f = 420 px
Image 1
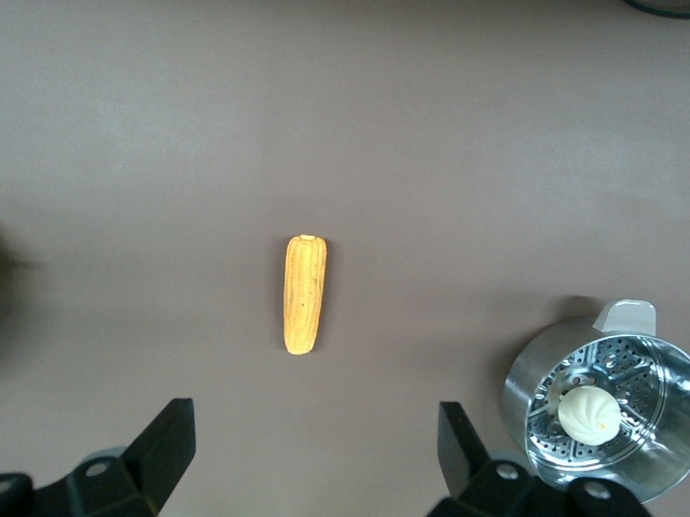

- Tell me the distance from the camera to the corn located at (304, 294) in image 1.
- 52.2 centimetres
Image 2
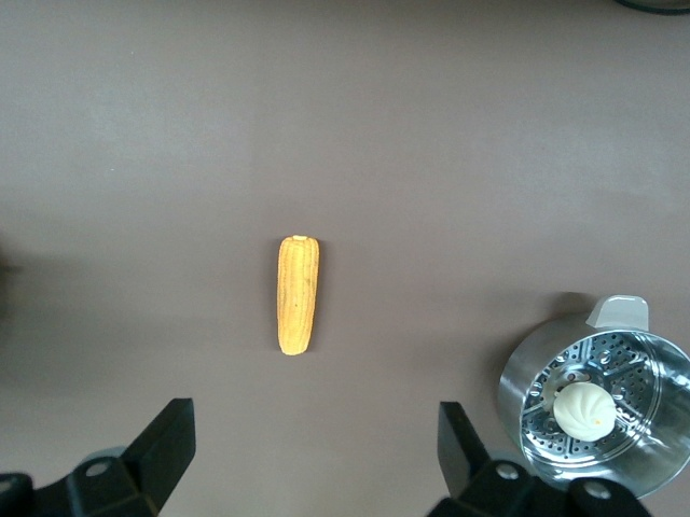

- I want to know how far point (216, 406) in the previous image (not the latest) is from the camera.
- 58.6 centimetres
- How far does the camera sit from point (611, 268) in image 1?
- 56.3 centimetres
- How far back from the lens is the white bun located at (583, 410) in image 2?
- 55.6 centimetres
